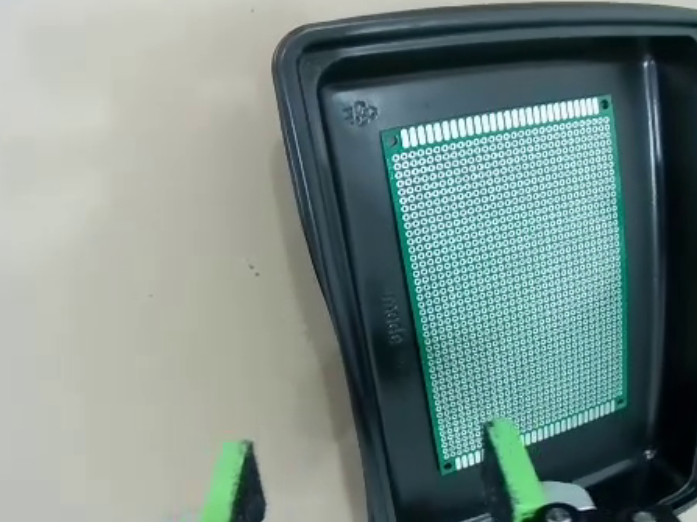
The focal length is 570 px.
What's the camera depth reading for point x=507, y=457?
That's 120 mm.
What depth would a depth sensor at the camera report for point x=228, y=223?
Somewhere near 150 mm.
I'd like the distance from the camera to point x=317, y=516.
Close to 178 mm.
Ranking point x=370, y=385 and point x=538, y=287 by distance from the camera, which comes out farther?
Point x=538, y=287 is the farther one.
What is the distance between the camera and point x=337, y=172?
Roughly 150 mm.
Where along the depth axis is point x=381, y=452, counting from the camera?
Its depth is about 146 mm.
